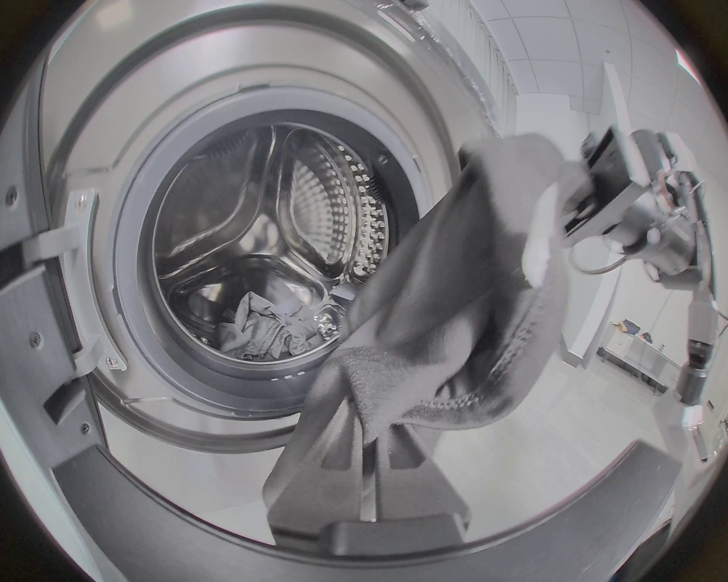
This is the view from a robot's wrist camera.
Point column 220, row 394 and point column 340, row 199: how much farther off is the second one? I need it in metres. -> 0.326
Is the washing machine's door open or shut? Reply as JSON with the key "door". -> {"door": "open"}
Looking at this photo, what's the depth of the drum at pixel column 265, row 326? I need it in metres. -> 0.306
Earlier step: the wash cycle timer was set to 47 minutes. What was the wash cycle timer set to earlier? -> The timer was set to 47 minutes.
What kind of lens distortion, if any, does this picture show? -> It has strong fisheye distortion, with curved lines and dark, rounded corners.
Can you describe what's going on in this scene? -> A grey piece of fabric is held up in front of a front-loading washing machine by the gripper at the bottom of the view, while a robotic arm or gripper reaches in from the right. Some crumpled fabric lies at the bottom of the machine's metal drum. Behind it is a bright, pale room with a tiled ceiling.
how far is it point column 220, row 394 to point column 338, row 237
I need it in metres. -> 0.448
